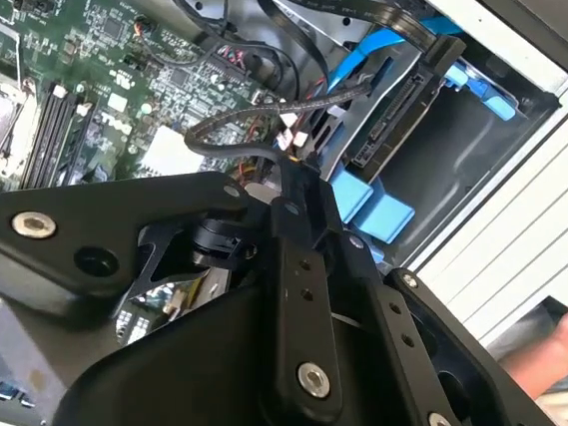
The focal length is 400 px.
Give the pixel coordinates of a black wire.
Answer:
[208, 122]

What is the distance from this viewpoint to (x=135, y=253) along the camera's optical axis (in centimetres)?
7.6

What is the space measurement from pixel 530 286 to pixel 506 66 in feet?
1.184

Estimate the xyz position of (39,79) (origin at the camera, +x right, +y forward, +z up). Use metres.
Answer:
(-0.199, 0.317, 0.109)

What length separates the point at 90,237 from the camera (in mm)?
74

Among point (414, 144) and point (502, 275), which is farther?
point (502, 275)

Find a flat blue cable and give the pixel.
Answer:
(362,48)

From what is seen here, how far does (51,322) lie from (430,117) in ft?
0.905

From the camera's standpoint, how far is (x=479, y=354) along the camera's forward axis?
0.096 m

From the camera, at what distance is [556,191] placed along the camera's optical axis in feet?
1.263

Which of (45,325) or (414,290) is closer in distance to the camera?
(45,325)

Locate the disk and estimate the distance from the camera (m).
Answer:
[396, 127], 0.203 m

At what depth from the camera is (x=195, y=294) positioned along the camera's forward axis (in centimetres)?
41.0

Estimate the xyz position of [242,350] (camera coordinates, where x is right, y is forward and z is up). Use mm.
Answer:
(-8, 74, -26)

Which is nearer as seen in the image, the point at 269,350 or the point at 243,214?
the point at 269,350

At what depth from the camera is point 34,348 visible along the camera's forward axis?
0.207 feet

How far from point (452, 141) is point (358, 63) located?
79 millimetres

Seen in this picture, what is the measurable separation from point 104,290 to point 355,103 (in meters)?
0.199

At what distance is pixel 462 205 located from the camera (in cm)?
21.2

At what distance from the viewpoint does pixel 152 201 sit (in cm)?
9.2
